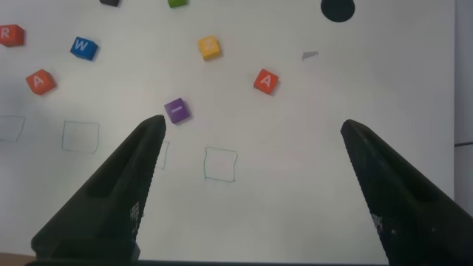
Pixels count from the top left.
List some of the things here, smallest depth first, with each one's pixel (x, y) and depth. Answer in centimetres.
purple letter cube: [177, 111], 37.1 cm
red letter cube: [266, 81], 37.9 cm
red letter cube: [40, 82], 37.9 cm
yellow letter cube: [209, 47], 38.6 cm
blue letter cube: [83, 48], 38.7 cm

